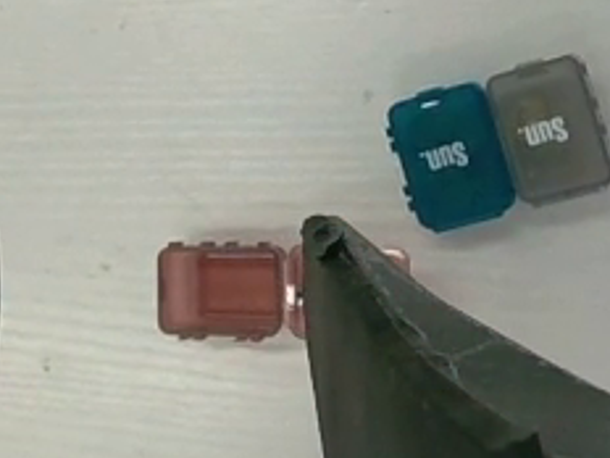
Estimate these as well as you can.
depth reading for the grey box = 289 mm
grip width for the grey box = 27 mm
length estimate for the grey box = 39 mm
